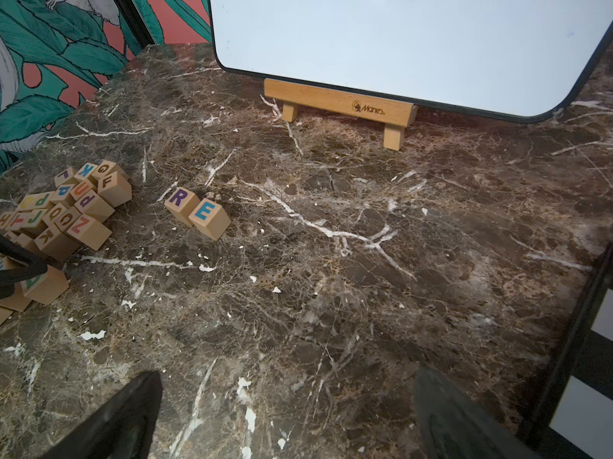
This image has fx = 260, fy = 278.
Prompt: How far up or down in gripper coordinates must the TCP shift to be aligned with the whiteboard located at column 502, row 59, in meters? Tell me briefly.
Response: It's 0.12 m up.

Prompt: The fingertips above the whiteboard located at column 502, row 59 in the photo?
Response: No.

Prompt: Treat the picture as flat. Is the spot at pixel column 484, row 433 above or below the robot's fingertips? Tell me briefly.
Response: The spot at pixel column 484, row 433 appears below the robot's fingertips in the picture.

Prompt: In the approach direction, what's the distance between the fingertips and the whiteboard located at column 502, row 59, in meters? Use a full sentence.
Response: The approach depth from the fingertips to the whiteboard located at column 502, row 59 is about 0.19 m.

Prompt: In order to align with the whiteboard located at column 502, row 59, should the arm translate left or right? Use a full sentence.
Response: In this image, the whiteboard located at column 502, row 59 sits on the gripper's right.

